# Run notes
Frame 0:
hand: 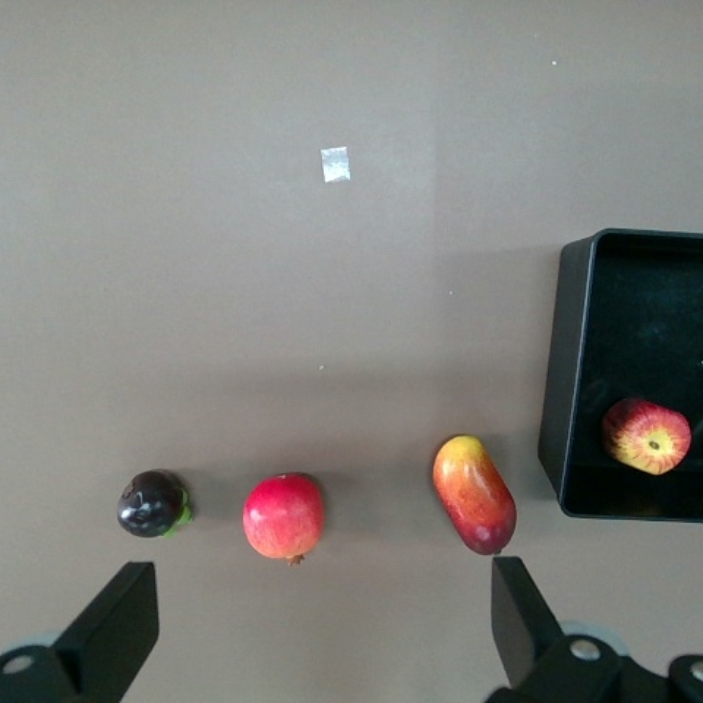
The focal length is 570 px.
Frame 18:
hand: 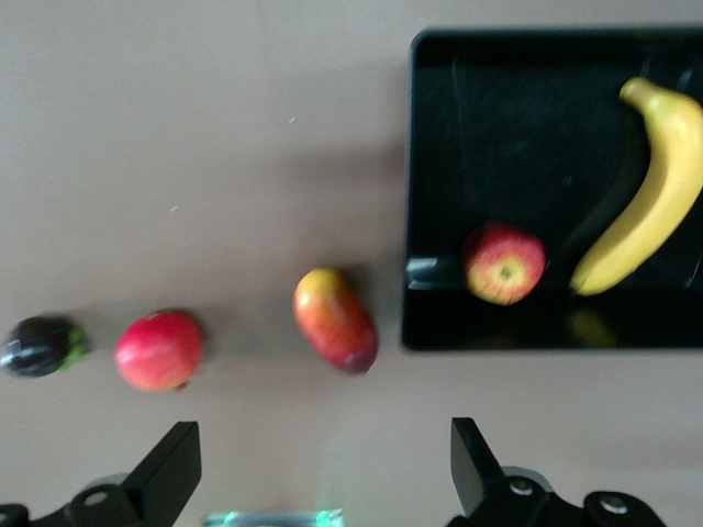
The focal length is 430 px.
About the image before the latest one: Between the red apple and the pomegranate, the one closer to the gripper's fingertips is the pomegranate.
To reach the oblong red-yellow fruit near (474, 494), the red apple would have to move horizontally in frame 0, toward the left.
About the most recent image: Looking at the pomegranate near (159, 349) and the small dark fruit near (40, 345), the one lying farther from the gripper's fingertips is the small dark fruit.
